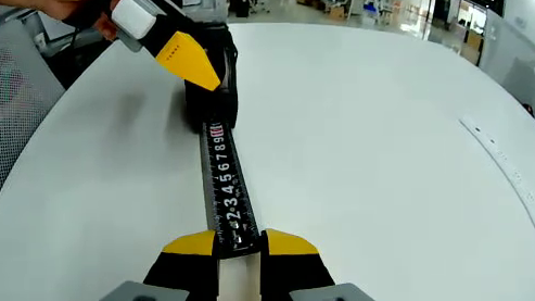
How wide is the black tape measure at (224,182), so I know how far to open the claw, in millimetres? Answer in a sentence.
The black tape measure at (224,182) measures 25 millimetres across.
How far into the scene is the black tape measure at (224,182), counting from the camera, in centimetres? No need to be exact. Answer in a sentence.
Measured from the camera, the black tape measure at (224,182) is 14 centimetres away.
